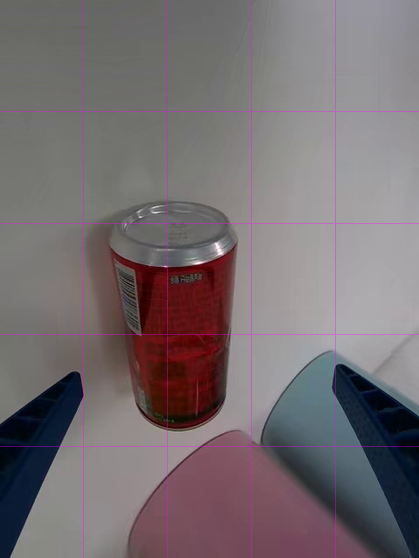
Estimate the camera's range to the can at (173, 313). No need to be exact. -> About 13 cm from the camera.
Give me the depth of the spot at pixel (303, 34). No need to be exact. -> I'd say 17 cm.
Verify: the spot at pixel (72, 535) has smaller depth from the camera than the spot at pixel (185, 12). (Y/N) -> N.
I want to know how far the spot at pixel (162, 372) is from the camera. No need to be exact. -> The camera is 15 cm from the spot at pixel (162, 372).
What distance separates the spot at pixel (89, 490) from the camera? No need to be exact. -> 23 cm.
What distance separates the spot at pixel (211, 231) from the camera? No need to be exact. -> Estimated at 14 cm.
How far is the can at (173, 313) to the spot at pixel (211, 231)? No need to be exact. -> That's roughly 4 cm.
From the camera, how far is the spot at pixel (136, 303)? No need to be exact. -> Roughly 13 cm.
